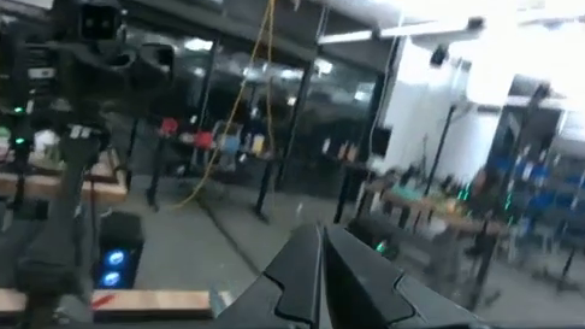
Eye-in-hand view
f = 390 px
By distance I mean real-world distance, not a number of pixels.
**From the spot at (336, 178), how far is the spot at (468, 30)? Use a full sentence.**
Between the spot at (336, 178) and the spot at (468, 30), the distance is 2.59 m.

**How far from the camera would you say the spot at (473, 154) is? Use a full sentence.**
The z-distance from the camera to the spot at (473, 154) is 3.88 m.

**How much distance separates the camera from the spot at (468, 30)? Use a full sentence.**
In this image, the depth of the spot at (468, 30) is roughly 3.12 m.

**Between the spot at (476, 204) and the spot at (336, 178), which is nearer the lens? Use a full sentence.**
Comparing the spot at (336, 178) with the spot at (476, 204), the nearer to the camera is the spot at (476, 204).

